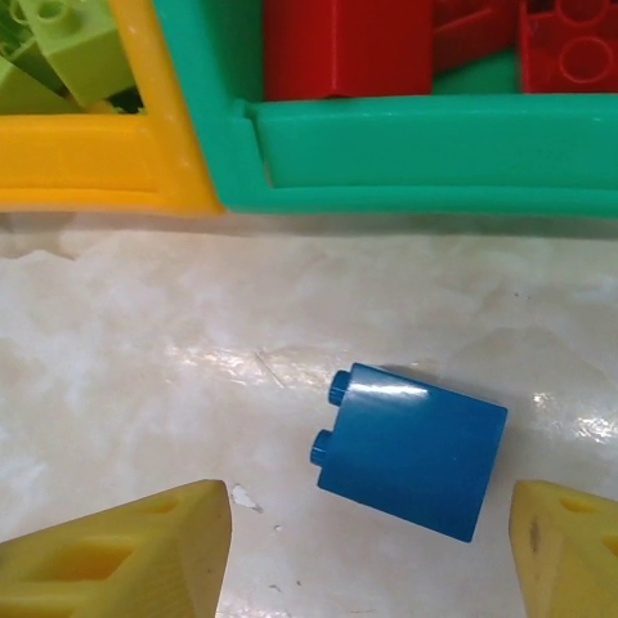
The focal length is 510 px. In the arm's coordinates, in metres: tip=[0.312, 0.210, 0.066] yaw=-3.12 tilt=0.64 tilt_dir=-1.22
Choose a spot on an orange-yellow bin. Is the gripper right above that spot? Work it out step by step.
Orange-yellow bin: at (71, 174)
Going straight down, the gripper lands at: (397, 479)
Error right in the image: about -0.090 m
Error up in the image: about 0.081 m
Image right, in the arm's axes = (cos(yaw), sin(yaw)) = (cos(-3.12), sin(-3.12)) = (-1.000, -0.022)
Image up, in the arm's axes = (-sin(yaw), cos(yaw)) = (0.022, -1.000)
Move = error right * image right + error up * image up = -0.090 * (-1.000, -0.022) + 0.081 * (0.022, -1.000) = (0.092, -0.079) m
New position = tip + move = (0.312, 0.210) + (0.092, -0.079) = (0.404, 0.131) m
Distance to move = sqrt(0.092^2 + (-0.079)^2) = 0.121 m
Lined up (within 0.02 m)? 0.121 >= 0.02, so no
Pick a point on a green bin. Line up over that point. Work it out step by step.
Green bin: at (457, 161)
Going straight down, the gripper lands at: (397, 479)
Error right in the image: about 0.018 m
Error up in the image: about 0.074 m
Image right, in the arm's axes = (cos(yaw), sin(yaw)) = (cos(-3.12), sin(-3.12)) = (-1.000, -0.022)
Image up, in the arm's axes = (-sin(yaw), cos(yaw)) = (0.022, -1.000)
Move = error right * image right + error up * image up = 0.018 * (-1.000, -0.022) + 0.074 * (0.022, -1.000) = (-0.016, -0.074) m
New position = tip + move = (0.312, 0.210) + (-0.016, -0.074) = (0.296, 0.136) m
Distance to move = sqrt((-0.016)^2 + (-0.074)^2) = 0.076 m
Already lined up (within 0.02 m)? 0.076 >= 0.02, so no
